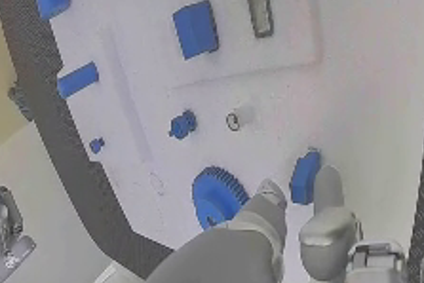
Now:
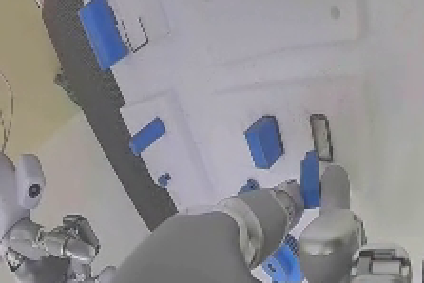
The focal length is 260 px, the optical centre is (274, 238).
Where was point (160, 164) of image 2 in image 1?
[92, 123]
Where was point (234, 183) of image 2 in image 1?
[168, 122]
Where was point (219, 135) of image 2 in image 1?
[152, 61]
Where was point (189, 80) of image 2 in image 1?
[124, 4]
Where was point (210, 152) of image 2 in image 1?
[142, 90]
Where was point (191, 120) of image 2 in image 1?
[124, 56]
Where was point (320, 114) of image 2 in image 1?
out of view
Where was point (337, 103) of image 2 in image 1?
out of view
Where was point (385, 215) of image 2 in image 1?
[338, 95]
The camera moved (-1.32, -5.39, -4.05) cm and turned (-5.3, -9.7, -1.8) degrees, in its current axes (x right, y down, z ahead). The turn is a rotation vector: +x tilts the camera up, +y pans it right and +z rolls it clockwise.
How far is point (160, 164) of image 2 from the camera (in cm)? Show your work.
Same point in image 1: (92, 123)
Lens distortion: too large to triangulate
Depth by eye ~ 30.3 cm
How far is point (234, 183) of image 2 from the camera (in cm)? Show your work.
Same point in image 1: (168, 122)
Lens distortion: too large to triangulate
Depth by eye ~ 23.6 cm
